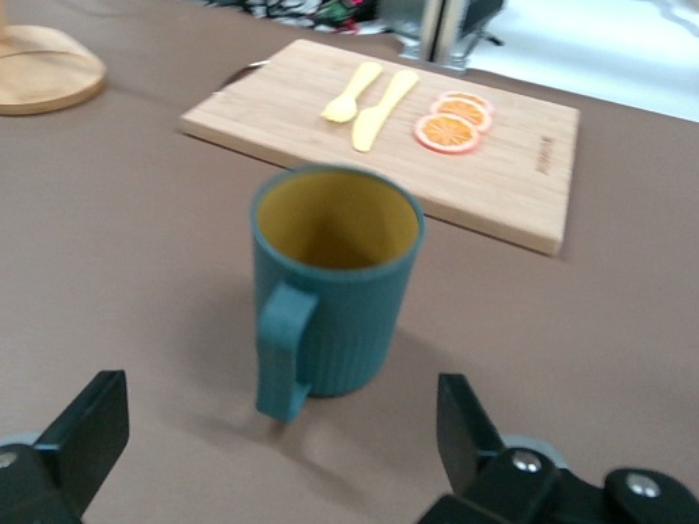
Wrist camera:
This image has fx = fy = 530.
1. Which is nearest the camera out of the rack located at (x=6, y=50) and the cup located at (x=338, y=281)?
The cup.
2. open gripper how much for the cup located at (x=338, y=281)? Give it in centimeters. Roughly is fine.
7cm.
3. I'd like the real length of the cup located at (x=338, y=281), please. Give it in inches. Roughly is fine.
5in.
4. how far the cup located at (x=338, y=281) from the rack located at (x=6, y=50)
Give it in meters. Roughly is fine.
0.53m.
